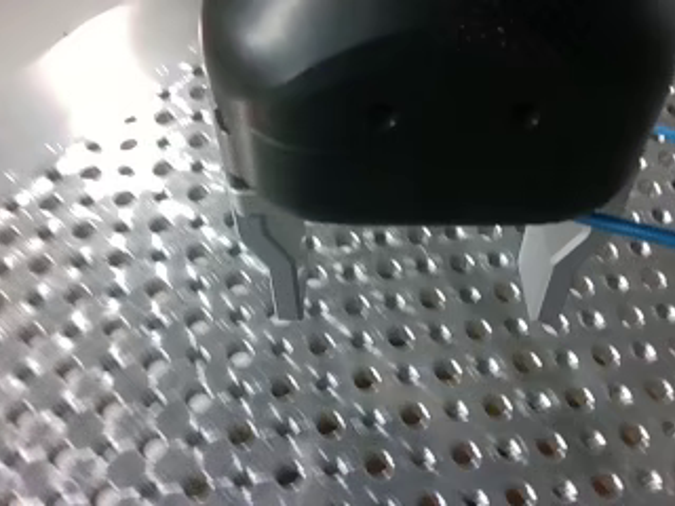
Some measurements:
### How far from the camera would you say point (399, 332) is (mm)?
229

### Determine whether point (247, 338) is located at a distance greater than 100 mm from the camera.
Yep.

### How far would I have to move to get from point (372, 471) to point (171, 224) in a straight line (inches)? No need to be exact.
5

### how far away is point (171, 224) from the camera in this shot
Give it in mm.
255

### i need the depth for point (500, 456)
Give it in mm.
204

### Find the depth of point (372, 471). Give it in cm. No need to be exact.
20

